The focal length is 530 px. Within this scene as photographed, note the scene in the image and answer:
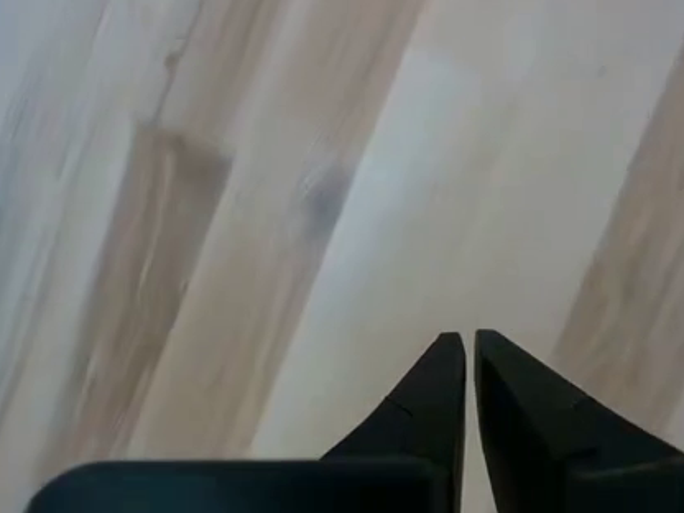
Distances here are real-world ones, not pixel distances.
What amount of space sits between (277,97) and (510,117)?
0.273 ft

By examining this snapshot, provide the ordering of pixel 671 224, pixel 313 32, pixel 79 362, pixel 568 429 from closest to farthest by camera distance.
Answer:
1. pixel 568 429
2. pixel 671 224
3. pixel 313 32
4. pixel 79 362

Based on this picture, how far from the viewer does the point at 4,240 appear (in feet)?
0.724

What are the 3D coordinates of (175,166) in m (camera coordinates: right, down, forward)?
(-0.060, -0.033, 0.205)

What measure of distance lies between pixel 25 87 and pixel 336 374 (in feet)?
0.518

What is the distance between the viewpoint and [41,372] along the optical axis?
219mm

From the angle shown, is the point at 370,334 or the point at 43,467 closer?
the point at 370,334

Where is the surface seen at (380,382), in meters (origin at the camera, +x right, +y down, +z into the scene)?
(0.014, 0.045, 0.191)

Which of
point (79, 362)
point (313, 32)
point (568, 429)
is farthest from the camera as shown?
point (79, 362)

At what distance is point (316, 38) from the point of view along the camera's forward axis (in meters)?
0.193

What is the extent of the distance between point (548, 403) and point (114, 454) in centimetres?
19.1

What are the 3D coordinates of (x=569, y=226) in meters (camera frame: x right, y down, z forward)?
(0.079, -0.011, 0.175)

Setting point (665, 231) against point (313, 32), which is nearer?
point (665, 231)

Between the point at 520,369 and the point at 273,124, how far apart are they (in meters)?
0.142

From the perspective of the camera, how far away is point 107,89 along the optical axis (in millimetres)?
210

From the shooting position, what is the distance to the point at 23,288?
219mm

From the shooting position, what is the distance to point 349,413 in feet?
0.634

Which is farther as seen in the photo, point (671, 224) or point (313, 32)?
point (313, 32)

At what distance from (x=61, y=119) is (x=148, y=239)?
2.20 inches

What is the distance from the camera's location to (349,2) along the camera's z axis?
0.623ft

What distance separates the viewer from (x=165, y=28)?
0.205m

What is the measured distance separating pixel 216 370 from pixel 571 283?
13.2 centimetres

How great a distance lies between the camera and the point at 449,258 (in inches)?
7.25
